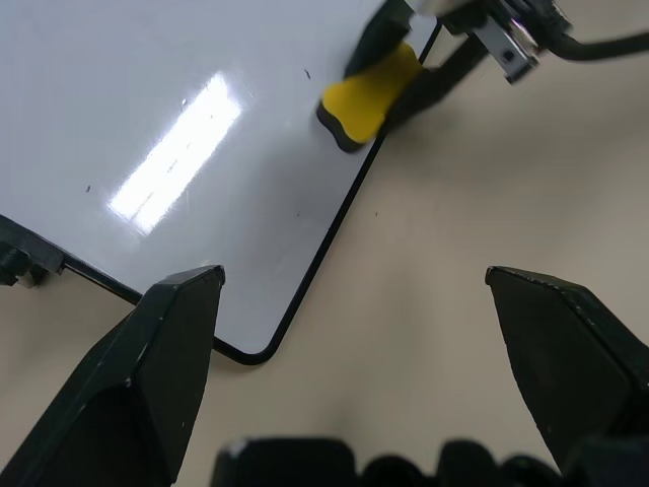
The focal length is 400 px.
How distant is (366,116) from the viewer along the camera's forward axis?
18.6 cm

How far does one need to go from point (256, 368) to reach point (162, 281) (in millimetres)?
100

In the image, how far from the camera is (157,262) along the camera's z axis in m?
0.142

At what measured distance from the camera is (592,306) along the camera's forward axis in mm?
70

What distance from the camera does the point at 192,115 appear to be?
0.156m

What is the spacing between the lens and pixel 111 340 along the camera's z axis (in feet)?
0.210

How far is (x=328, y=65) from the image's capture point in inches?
7.47

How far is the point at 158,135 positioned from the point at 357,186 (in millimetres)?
90

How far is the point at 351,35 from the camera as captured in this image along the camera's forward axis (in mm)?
199

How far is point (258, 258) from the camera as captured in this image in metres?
0.159

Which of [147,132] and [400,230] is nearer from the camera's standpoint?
[147,132]

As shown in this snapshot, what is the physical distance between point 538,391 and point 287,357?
111 mm

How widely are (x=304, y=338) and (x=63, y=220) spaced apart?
0.336 ft

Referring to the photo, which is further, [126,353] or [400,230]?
[400,230]

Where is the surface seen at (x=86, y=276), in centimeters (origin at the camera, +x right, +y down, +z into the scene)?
(-7.9, 1.0, 13.2)

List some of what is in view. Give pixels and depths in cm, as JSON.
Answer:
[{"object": "yellow eraser", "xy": [371, 90], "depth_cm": 18.9}]

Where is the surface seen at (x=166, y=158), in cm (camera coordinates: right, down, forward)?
(-5.9, -3.3, 14.9)

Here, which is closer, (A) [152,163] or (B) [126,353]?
(B) [126,353]
